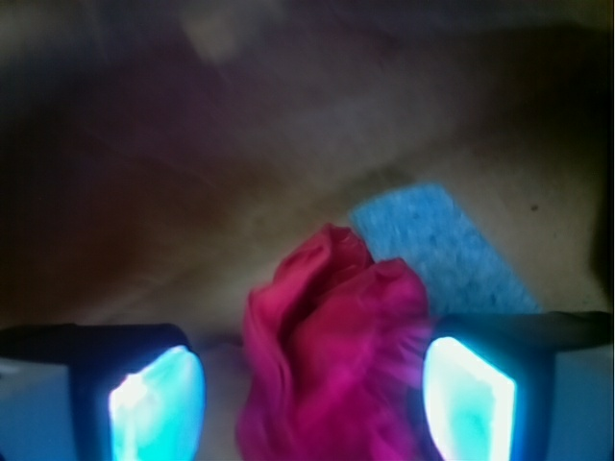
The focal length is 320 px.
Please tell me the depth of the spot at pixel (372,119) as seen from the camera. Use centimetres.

approximately 10.1 centimetres

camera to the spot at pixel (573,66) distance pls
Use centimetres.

approximately 9.2 centimetres

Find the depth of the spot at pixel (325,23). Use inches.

approximately 4.3 inches

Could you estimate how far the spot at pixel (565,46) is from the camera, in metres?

approximately 0.093 metres

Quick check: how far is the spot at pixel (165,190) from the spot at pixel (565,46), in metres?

approximately 0.145 metres

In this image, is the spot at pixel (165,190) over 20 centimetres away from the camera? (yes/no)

no

